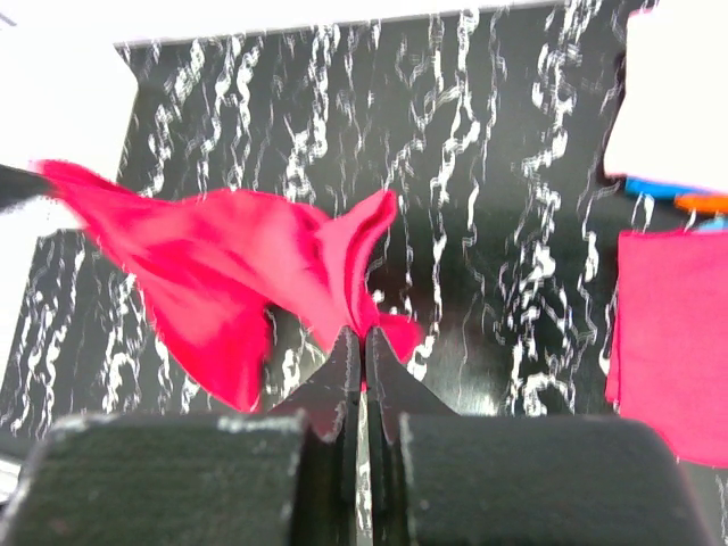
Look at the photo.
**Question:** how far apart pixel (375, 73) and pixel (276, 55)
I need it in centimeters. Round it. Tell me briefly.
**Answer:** Going straight from pixel (375, 73) to pixel (276, 55) covers 18 centimeters.

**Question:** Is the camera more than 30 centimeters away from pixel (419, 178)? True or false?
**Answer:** True

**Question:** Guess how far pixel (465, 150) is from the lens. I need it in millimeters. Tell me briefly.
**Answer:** Relative to the camera, pixel (465, 150) sits at a depth of 581 millimeters.

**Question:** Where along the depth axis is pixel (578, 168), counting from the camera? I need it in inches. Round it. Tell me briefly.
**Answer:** In this image, the depth of pixel (578, 168) is roughly 21 inches.

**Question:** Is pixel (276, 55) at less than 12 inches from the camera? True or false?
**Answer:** False

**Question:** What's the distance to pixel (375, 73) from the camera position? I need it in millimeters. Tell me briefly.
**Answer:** The distance from the camera to pixel (375, 73) is 642 millimeters.

